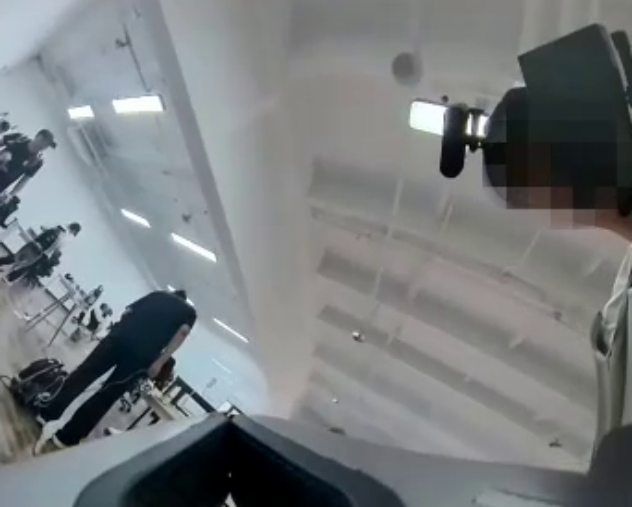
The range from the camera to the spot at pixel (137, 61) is 270.0 centimeters.
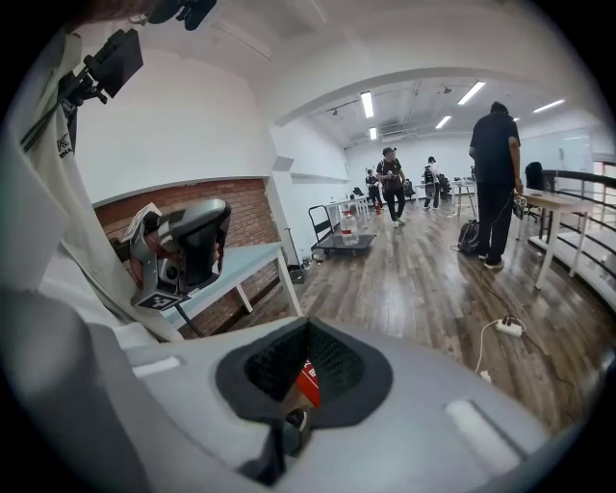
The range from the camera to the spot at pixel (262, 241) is 182.3 centimeters.
